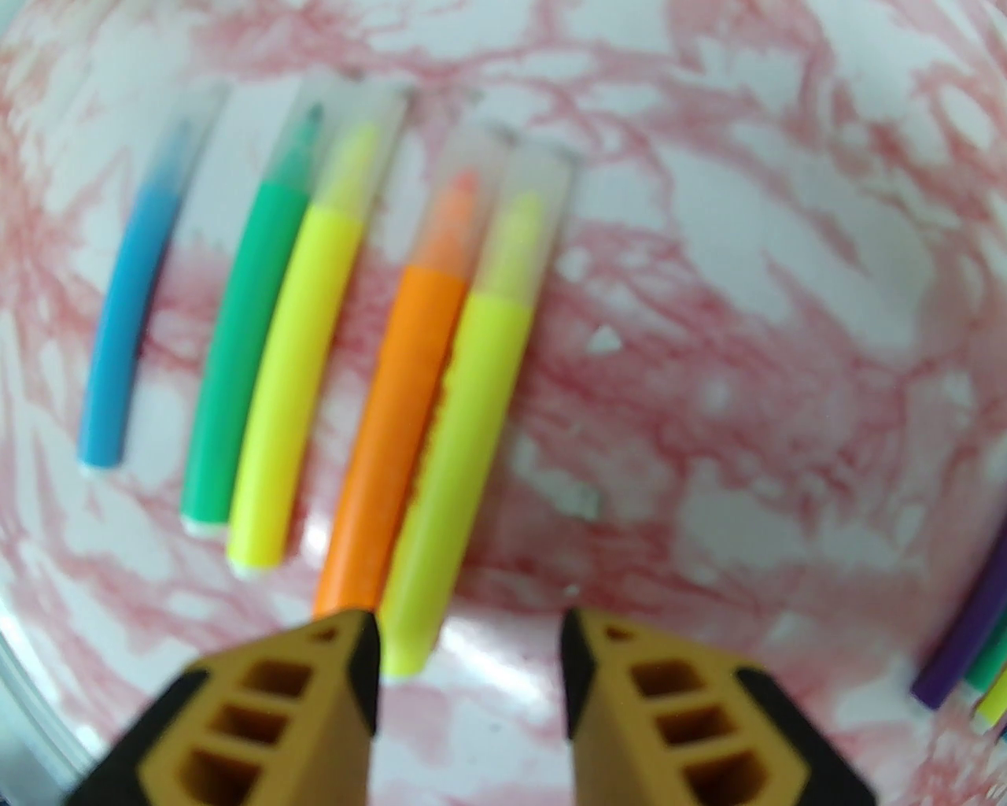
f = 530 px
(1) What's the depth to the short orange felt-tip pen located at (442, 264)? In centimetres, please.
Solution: Approx. 11.5 cm
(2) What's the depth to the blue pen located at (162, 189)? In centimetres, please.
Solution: Approx. 13.4 cm
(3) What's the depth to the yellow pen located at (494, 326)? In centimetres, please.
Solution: Approx. 11.0 cm
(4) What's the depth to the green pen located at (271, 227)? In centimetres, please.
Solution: Approx. 12.2 cm
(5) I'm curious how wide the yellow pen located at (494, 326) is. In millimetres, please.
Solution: Approx. 14 mm
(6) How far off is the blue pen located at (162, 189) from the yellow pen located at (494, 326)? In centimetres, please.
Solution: Approx. 11.5 cm
